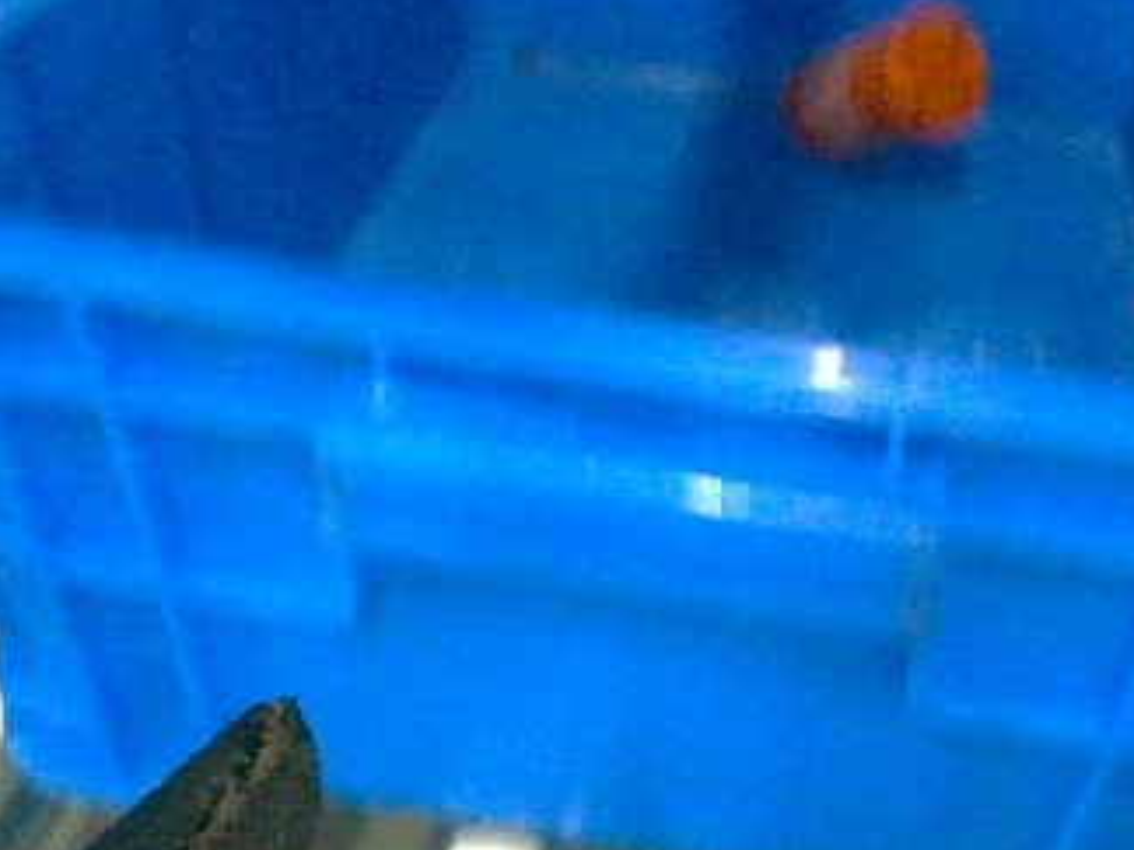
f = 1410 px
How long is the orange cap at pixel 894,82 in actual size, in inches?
3.3 in

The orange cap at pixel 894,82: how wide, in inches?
1.9 in

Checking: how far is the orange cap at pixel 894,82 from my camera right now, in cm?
53.3 cm

